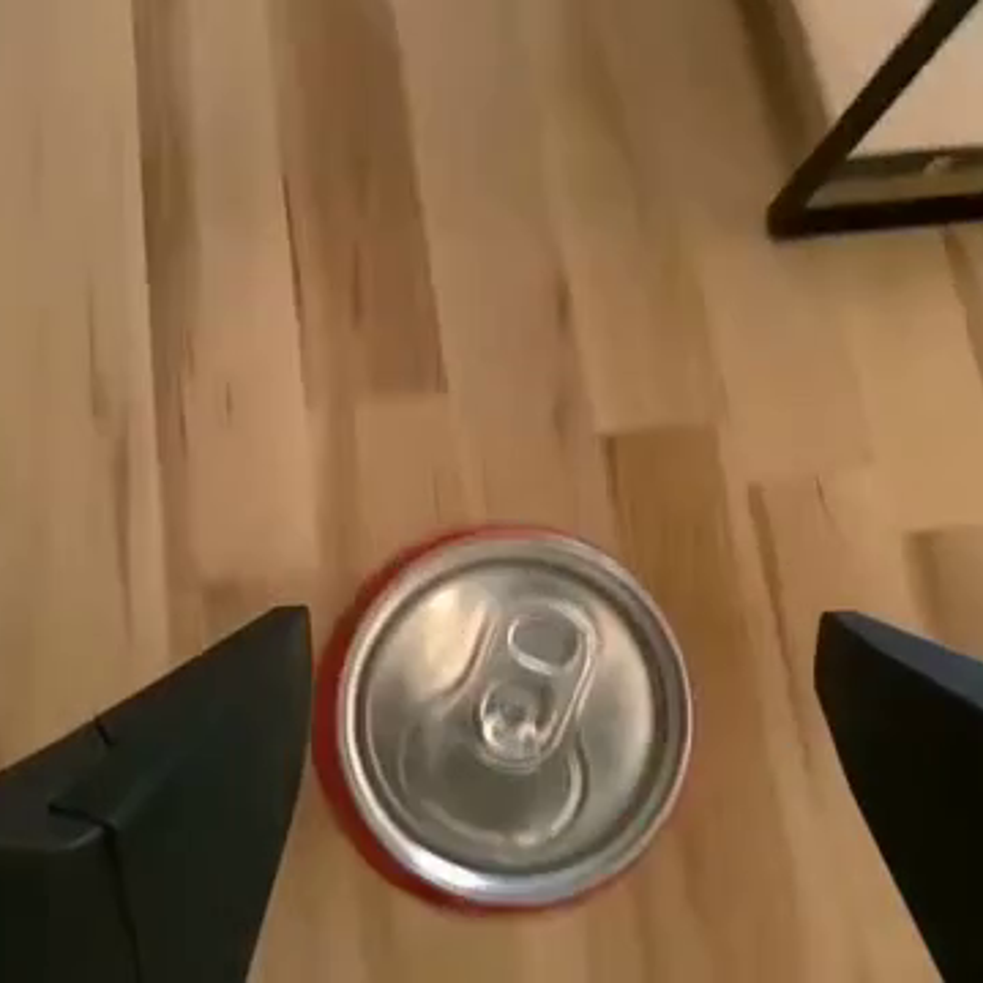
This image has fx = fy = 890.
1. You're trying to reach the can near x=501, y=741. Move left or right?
Left
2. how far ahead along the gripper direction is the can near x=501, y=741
1.5 cm
